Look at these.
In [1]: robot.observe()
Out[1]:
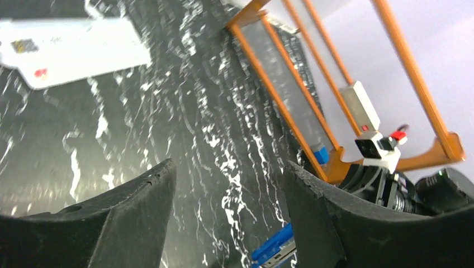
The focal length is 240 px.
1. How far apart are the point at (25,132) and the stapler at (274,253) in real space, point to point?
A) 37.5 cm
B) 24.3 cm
A
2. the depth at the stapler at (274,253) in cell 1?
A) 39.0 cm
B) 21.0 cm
A
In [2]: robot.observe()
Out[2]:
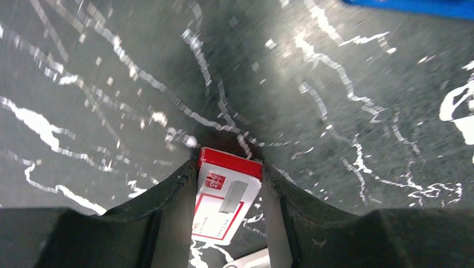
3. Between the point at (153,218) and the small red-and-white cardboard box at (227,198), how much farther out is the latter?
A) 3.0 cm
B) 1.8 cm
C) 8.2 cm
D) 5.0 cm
C
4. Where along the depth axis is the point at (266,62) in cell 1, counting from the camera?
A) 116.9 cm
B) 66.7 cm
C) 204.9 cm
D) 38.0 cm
B
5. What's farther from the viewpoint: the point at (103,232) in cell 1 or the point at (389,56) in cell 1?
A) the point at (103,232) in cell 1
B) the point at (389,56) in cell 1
B
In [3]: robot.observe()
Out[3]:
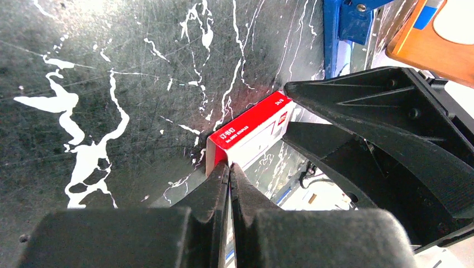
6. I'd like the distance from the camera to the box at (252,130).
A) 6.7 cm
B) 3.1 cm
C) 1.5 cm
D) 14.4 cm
D
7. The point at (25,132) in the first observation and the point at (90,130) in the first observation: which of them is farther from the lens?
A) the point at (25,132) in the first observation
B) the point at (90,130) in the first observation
B
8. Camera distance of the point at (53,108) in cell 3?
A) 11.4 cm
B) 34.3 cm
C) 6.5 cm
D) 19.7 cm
C
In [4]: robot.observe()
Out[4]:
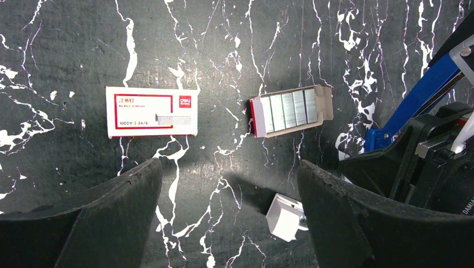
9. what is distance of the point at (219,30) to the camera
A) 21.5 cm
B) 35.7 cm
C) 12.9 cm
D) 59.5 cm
A
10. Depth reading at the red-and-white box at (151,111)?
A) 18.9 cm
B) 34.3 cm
A
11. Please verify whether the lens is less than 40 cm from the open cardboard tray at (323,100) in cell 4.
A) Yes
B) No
A
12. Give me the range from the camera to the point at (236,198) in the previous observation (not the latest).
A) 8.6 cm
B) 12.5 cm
A
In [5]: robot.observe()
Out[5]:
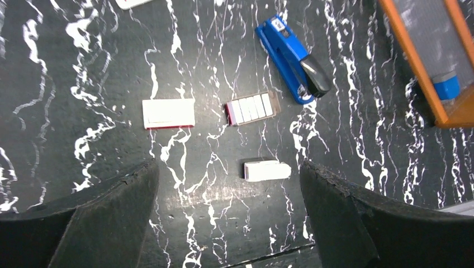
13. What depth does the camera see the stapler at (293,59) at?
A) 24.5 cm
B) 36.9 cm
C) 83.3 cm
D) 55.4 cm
B
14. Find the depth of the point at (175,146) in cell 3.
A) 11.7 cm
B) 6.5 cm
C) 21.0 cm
A
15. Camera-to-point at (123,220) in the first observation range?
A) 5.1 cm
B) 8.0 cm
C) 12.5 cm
B
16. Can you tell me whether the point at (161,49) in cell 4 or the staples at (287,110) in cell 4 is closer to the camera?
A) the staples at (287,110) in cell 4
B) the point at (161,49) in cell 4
B
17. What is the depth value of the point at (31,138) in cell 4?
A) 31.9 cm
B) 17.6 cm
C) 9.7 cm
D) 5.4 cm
B
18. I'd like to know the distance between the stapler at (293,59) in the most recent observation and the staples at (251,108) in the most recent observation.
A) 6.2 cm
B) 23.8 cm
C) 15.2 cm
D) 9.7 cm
D
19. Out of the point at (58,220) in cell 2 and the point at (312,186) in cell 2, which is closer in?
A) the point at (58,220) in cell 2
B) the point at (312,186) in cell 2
A
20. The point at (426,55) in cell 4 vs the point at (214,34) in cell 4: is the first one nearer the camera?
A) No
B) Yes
A
